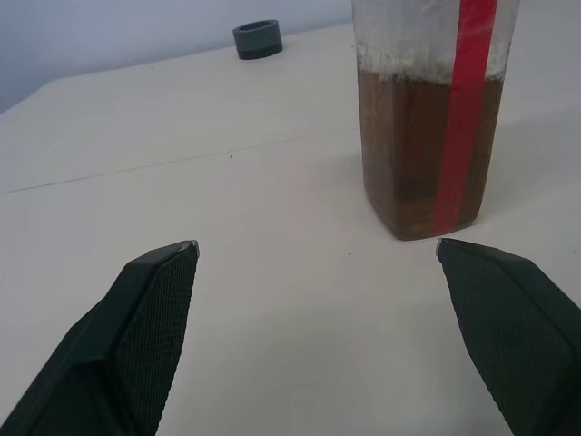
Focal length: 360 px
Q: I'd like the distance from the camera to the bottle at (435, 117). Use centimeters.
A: approx. 14.2 centimeters
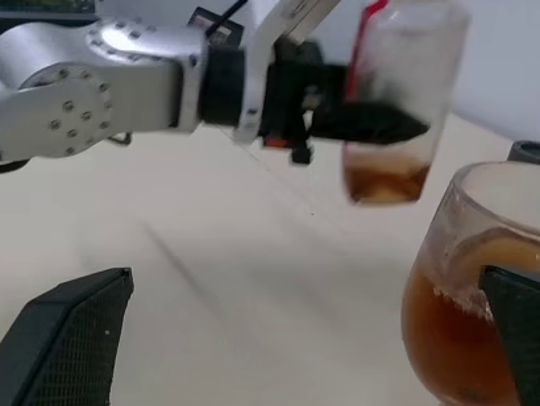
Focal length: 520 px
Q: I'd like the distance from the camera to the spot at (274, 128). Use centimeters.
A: approx. 33.5 centimeters
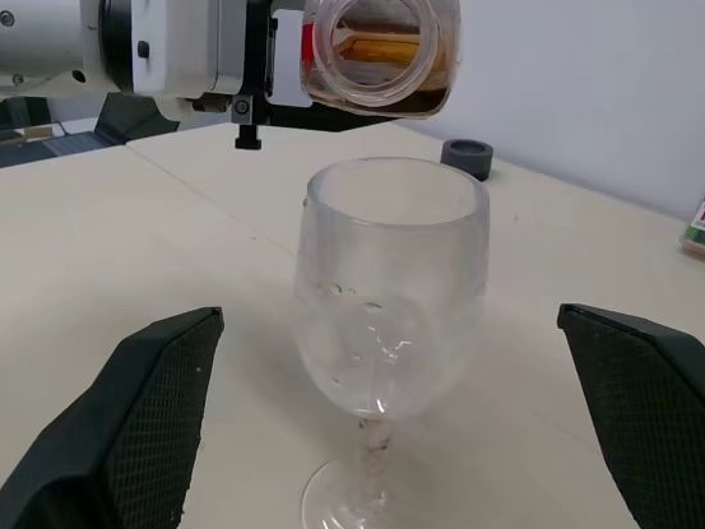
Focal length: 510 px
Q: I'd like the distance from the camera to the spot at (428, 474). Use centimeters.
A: approx. 27.1 centimeters
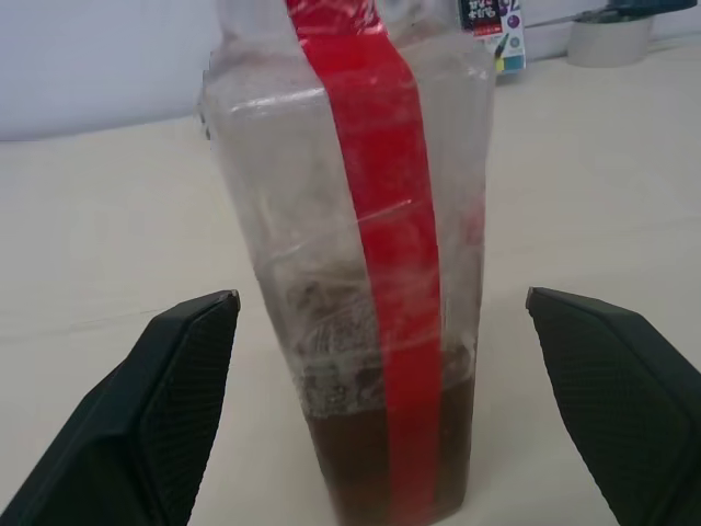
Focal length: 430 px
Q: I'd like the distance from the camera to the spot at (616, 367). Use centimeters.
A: approx. 7.0 centimeters
